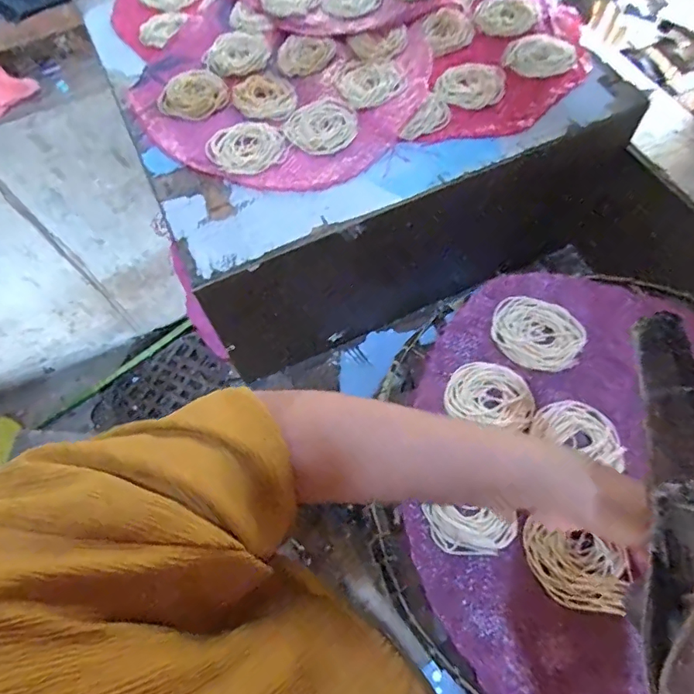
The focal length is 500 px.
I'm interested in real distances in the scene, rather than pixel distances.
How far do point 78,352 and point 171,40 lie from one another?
1.120m

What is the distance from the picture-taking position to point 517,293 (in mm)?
478

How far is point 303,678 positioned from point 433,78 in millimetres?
583

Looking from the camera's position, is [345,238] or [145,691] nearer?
[145,691]

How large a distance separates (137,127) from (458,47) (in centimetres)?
38.4

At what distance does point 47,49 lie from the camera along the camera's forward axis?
936mm

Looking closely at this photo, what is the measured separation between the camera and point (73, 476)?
21.6cm

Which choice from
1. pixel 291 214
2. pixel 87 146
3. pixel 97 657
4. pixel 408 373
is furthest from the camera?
pixel 87 146

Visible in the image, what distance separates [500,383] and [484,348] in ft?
0.122

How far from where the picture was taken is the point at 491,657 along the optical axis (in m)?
0.343

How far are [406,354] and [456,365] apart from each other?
4.7cm

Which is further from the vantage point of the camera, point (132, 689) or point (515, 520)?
point (515, 520)

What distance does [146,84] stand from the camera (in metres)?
0.595

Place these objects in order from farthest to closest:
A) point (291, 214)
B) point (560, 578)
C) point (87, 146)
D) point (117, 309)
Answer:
point (117, 309) → point (87, 146) → point (291, 214) → point (560, 578)

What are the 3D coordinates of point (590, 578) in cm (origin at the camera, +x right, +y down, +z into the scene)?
(17.7, 16.9, 36.2)

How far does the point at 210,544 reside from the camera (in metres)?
0.229

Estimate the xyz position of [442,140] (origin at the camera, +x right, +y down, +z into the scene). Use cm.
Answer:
(10.1, -21.8, 53.7)

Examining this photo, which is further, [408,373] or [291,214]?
[291,214]

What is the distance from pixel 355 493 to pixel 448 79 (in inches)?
18.74

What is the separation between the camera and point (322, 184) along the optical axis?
51.5 centimetres

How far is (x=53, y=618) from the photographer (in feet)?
0.587

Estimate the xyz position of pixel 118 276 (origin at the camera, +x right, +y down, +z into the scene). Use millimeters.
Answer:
(-617, -190, 1334)

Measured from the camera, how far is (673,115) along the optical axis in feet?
2.464
